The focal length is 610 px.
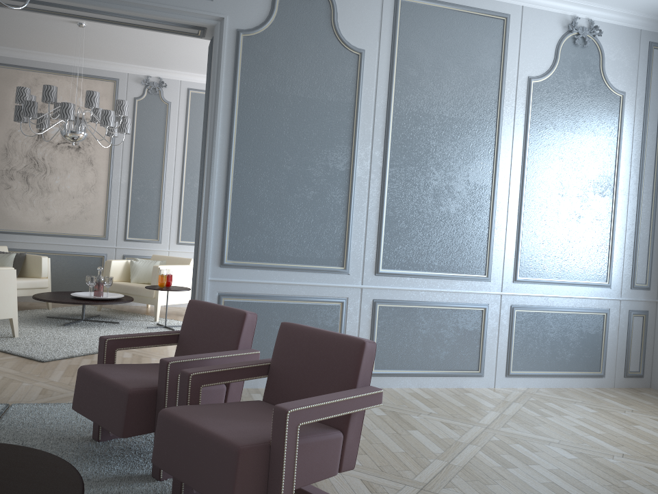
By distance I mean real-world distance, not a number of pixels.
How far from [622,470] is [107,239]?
577 centimetres

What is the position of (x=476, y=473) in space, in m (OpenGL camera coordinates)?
(0.64, -0.98, -2.63)

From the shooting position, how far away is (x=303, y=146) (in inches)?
149

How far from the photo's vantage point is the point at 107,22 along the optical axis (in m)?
3.68

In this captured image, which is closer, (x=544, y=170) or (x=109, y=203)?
(x=544, y=170)

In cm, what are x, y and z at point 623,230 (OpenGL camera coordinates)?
(218, 12, -448)

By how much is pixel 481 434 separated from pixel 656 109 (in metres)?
2.93

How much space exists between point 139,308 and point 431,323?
398 centimetres

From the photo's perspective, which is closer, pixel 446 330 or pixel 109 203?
pixel 446 330

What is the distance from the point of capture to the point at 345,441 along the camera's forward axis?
206cm

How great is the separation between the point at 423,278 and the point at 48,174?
472 centimetres

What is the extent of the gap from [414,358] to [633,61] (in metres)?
2.72

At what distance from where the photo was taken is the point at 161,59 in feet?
21.5

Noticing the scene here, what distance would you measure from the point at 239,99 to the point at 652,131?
3079 mm

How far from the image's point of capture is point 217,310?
2735 mm

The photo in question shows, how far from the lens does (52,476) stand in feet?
5.70

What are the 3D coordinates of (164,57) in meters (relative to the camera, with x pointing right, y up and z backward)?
(-1.75, 2.02, -6.44)

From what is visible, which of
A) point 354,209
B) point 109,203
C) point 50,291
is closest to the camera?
point 354,209

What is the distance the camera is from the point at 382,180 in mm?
3941

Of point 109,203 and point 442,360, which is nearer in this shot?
point 442,360

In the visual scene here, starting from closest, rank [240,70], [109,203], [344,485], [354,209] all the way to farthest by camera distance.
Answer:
[344,485], [240,70], [354,209], [109,203]

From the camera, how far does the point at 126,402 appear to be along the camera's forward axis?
2.24 m

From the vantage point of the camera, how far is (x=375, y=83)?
3911mm
